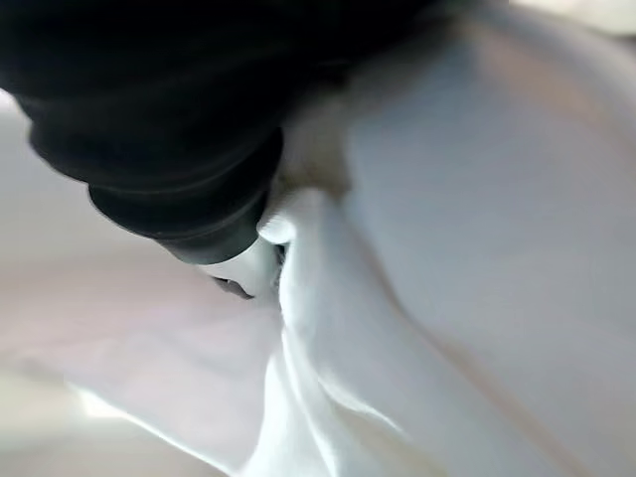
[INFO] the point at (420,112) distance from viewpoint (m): 0.092
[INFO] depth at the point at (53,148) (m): 0.062
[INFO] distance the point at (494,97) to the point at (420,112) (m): 0.020
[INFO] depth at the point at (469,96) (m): 0.090
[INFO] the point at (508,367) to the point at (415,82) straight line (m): 0.084
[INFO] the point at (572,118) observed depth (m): 0.086
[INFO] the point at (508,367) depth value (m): 0.087
